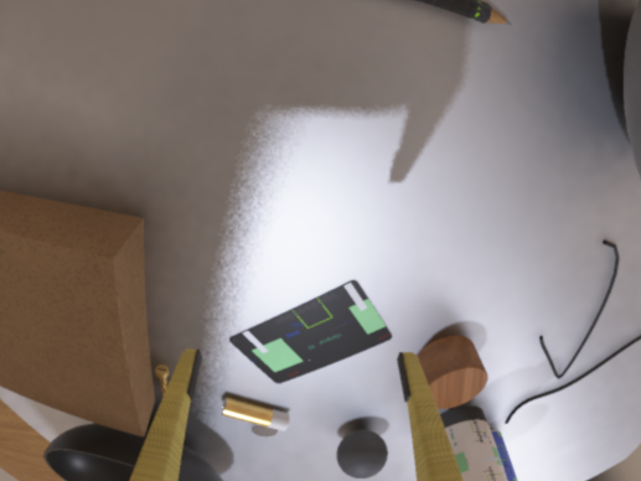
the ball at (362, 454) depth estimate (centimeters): 23.2
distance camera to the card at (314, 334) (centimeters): 20.0
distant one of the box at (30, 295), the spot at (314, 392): spot at (314, 392)
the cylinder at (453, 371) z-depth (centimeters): 18.7
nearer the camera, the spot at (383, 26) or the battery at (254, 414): spot at (383, 26)
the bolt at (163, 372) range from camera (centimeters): 20.6
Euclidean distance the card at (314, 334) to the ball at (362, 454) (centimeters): 11.9
